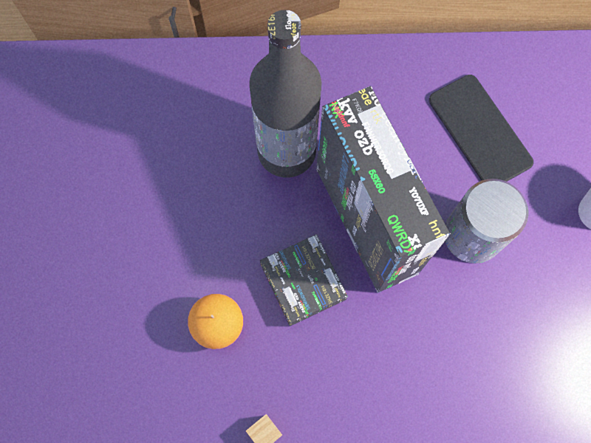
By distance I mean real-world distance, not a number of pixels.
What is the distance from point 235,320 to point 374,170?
0.24 m

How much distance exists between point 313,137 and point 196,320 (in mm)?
250

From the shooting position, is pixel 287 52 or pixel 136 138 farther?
pixel 136 138

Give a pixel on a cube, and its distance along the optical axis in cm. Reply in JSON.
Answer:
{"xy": [264, 431], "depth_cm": 82.1}

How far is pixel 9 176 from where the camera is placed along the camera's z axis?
935 millimetres

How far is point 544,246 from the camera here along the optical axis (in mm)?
911

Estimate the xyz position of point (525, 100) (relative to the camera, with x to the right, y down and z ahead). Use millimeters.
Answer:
(304, -159, 967)

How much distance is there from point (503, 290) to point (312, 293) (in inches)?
9.31

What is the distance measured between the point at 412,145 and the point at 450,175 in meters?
0.06

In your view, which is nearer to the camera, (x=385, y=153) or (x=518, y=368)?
(x=385, y=153)

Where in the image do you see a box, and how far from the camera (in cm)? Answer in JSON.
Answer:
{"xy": [303, 280], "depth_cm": 87.0}

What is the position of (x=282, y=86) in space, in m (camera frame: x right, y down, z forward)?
(-0.013, -0.134, 0.726)

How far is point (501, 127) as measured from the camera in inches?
37.30

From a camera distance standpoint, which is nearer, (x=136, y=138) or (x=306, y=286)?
(x=306, y=286)

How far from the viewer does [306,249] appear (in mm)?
881

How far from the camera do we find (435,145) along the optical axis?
94.9cm

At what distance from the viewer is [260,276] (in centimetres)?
90.0

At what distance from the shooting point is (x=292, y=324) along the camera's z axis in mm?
874

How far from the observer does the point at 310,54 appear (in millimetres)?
985
